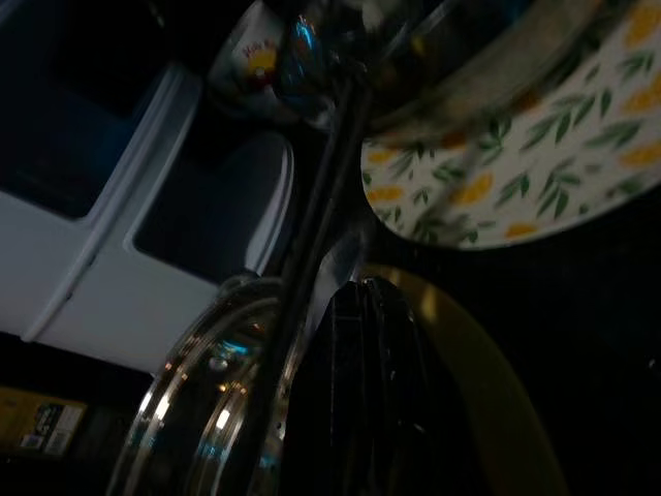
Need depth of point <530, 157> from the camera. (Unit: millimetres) 165
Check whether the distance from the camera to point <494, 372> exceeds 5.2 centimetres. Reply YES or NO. YES
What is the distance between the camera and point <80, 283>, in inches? 9.5
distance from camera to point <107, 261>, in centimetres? 23.8
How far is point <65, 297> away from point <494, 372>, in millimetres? 242
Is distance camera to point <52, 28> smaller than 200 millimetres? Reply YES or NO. NO
